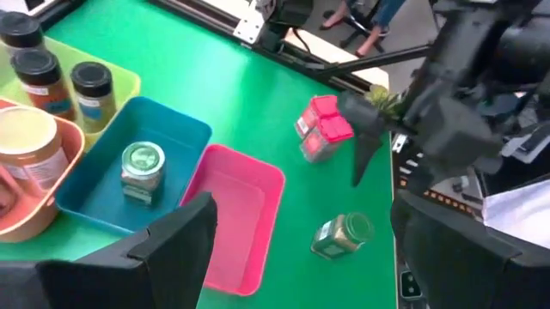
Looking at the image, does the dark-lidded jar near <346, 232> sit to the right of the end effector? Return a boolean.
true
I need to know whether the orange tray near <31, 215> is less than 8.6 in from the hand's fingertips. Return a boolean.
false
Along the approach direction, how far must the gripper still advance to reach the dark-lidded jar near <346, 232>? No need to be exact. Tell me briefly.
Roughly 9 in.
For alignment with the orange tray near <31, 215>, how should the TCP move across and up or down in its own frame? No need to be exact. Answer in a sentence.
You'd move 10 in left and 4 in down.
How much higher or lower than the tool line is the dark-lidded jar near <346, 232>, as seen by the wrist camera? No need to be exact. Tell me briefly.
Just 7 in down.
